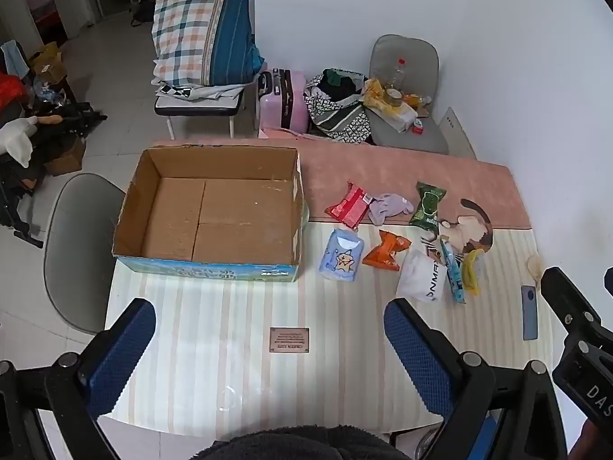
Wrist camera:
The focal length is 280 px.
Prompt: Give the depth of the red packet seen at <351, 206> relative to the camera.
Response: Its depth is about 0.554 m.

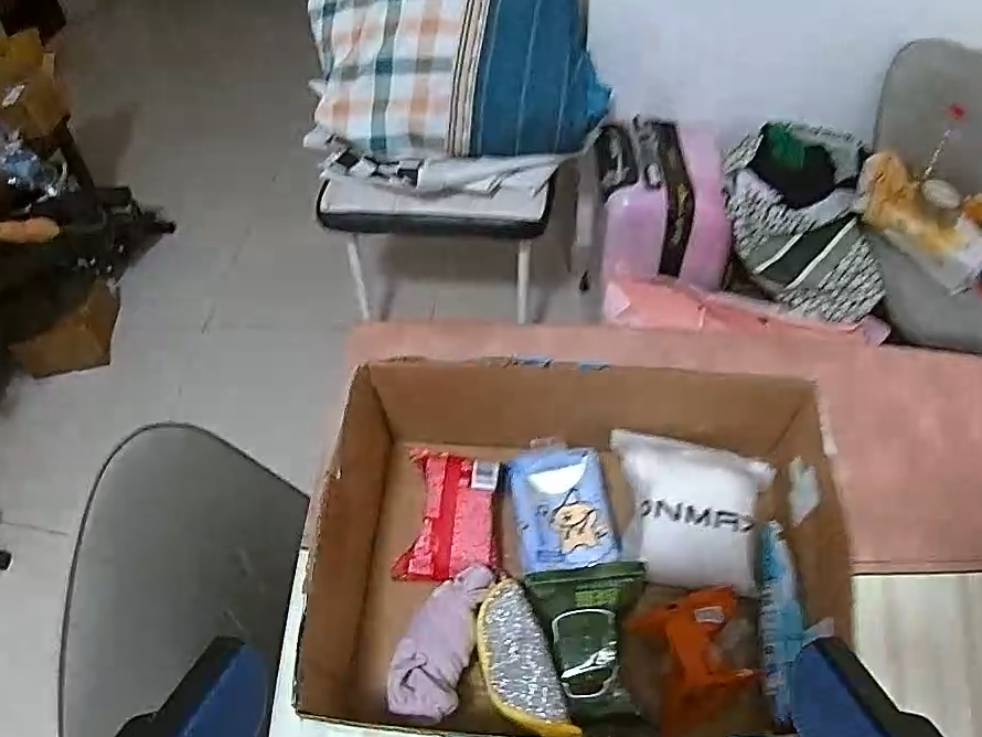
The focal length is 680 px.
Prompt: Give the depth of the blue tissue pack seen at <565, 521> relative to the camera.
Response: Its depth is about 0.472 m.

